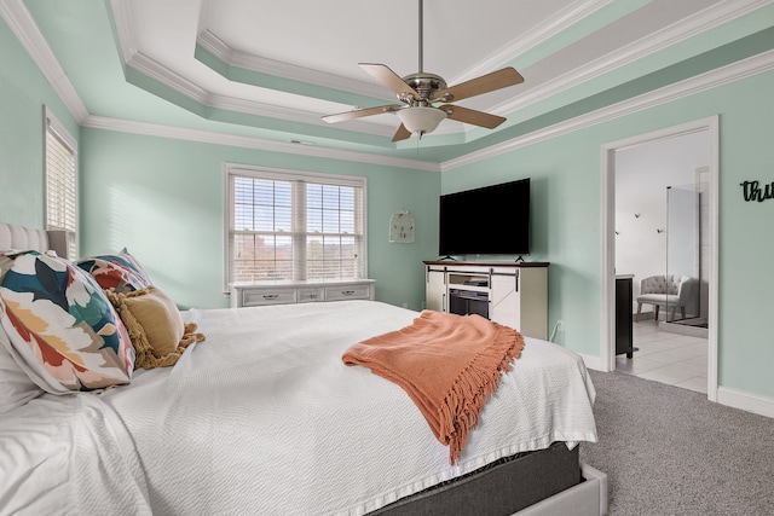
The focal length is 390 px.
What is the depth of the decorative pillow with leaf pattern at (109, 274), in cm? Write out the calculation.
Opposite edges: (76, 262), (151, 285)
True size ≈ 36.8 cm
Size in pixels = √((151 − 76)² + (285 − 262)²) = 78 px
Depth = focal length × true size / size in pixels = 390 × 36.8 / 78 = 184.0 cm
